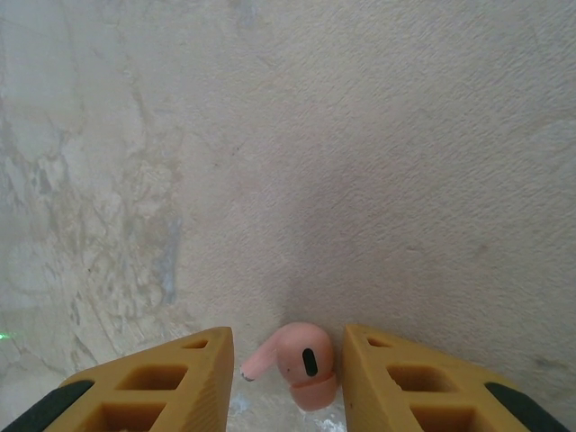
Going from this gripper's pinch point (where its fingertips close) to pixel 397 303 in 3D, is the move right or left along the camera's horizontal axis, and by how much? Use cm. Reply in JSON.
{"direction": "right", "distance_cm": 2.6}

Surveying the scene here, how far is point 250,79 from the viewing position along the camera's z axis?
0.391 ft

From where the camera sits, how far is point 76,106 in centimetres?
19.1

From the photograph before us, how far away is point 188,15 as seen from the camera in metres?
0.14

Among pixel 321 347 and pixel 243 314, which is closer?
pixel 321 347

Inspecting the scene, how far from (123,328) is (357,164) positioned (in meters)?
0.13

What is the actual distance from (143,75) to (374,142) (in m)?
0.12

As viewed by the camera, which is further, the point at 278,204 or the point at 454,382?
the point at 278,204

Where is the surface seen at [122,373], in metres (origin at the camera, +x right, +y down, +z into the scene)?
(-0.032, 0.030, 0.067)

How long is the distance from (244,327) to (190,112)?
83 mm

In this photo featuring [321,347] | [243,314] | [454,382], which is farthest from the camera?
[243,314]

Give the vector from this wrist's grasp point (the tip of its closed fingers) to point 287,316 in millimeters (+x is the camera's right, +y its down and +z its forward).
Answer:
(-2, -5, 12)

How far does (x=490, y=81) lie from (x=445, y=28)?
0.059 feet

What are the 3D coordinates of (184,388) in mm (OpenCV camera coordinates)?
(-19, 31, 63)

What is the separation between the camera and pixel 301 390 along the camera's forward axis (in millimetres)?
91

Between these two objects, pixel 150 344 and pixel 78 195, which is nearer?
pixel 150 344

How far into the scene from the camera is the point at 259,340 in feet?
0.36

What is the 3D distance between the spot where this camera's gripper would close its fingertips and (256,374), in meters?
0.02

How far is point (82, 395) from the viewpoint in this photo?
6.0cm

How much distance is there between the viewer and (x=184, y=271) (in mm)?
133

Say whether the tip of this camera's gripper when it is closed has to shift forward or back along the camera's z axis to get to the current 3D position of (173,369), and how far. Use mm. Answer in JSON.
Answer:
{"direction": "back", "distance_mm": 22}

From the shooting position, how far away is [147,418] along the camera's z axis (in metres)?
0.06

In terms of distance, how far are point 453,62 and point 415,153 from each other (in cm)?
2.3

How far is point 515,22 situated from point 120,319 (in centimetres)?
17.3

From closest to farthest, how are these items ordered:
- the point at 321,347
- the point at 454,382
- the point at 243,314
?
the point at 454,382, the point at 321,347, the point at 243,314

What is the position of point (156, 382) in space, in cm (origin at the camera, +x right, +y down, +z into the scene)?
(-2.8, 3.5, 7.3)

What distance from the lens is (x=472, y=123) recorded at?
0.262ft
